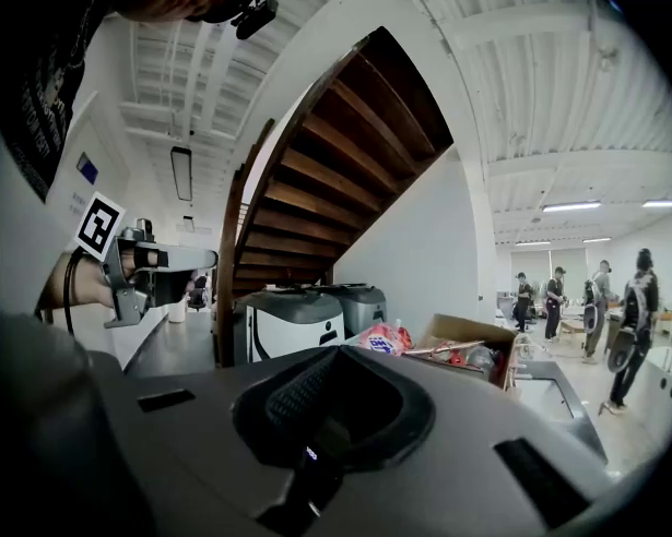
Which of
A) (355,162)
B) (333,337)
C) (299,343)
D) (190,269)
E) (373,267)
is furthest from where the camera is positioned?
(373,267)

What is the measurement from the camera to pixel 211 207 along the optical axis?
285.7 centimetres

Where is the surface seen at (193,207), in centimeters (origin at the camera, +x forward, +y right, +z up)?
(274.6, -301.4, 127.7)

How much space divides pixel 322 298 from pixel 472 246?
1.35m

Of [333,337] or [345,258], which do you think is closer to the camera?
[333,337]

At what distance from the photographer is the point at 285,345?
29.03 inches

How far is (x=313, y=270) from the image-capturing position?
89.94 inches

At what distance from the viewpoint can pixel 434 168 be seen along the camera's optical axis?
1.38 meters

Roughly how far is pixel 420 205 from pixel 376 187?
0.48 metres

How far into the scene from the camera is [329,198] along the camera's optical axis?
1478mm

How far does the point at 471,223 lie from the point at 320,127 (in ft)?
4.76

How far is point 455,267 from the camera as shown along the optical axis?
1.28 metres

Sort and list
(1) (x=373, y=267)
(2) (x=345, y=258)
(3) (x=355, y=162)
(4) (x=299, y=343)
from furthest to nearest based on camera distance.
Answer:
(2) (x=345, y=258) → (1) (x=373, y=267) → (3) (x=355, y=162) → (4) (x=299, y=343)

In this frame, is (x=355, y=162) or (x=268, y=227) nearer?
(x=355, y=162)

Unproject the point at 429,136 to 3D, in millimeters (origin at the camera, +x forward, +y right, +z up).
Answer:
(1215, 913, 1287)

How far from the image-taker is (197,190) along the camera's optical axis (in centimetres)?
216.6

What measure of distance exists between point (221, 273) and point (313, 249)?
1061 mm

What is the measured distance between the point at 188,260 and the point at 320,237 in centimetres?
164.4

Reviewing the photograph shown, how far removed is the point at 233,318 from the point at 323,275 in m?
1.55

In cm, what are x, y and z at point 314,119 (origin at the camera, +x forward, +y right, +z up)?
(84.3, -14.5, 96.4)

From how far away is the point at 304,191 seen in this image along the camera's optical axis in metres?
1.32

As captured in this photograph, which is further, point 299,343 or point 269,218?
point 269,218

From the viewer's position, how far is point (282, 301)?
0.84 metres
